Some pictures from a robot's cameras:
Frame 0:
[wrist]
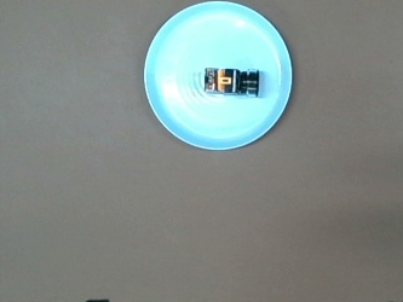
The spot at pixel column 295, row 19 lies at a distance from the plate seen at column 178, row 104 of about 19 cm.
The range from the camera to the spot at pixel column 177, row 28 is 60 cm.
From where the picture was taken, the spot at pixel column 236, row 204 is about 62 cm away.
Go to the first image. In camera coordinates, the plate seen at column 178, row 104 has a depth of 61 cm.
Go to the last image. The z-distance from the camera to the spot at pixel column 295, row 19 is 59 cm.
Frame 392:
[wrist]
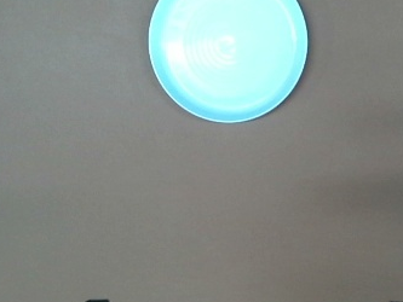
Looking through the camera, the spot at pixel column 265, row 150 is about 57 cm away.
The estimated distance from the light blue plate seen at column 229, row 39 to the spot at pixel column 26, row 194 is 33 cm.
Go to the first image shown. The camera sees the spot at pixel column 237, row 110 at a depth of 60 cm.
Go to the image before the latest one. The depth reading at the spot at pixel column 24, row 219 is 66 cm.
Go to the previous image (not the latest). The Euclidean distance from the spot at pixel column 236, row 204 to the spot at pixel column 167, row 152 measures 11 cm.
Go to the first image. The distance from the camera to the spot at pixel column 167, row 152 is 63 cm.
